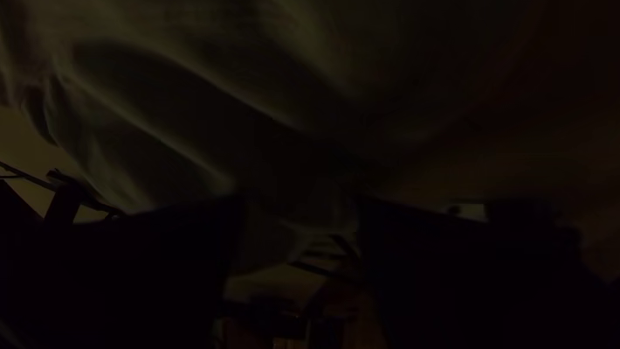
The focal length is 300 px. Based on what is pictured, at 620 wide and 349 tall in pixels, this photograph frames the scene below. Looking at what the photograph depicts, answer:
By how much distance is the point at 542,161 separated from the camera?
0.119m

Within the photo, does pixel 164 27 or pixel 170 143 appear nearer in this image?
pixel 164 27

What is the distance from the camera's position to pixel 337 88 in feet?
0.236

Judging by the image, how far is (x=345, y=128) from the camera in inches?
3.26

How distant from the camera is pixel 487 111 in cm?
9.6

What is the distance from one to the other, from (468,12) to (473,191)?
4.28 inches

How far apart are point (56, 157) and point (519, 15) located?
283mm

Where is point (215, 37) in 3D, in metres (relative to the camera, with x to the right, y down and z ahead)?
(-0.022, -0.031, 0.061)

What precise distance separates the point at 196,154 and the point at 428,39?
0.076 m

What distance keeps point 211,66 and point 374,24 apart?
43 millimetres

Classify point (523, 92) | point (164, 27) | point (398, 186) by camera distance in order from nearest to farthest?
1. point (164, 27)
2. point (523, 92)
3. point (398, 186)

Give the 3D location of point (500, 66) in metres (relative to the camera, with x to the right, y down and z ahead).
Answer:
(0.060, -0.030, 0.075)

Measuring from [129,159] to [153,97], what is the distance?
0.104ft

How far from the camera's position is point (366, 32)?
0.069 metres

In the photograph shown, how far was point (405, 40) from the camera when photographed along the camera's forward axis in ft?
0.233

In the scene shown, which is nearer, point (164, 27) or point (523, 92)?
point (164, 27)

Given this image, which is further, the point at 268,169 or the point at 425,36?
the point at 268,169

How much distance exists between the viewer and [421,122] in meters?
0.077

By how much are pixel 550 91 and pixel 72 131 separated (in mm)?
187

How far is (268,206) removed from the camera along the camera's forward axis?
0.320 ft

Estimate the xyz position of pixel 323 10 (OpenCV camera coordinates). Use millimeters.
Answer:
(4, -41, 67)

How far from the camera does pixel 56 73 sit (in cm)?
7.9

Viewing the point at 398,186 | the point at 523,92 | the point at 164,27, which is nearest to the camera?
the point at 164,27
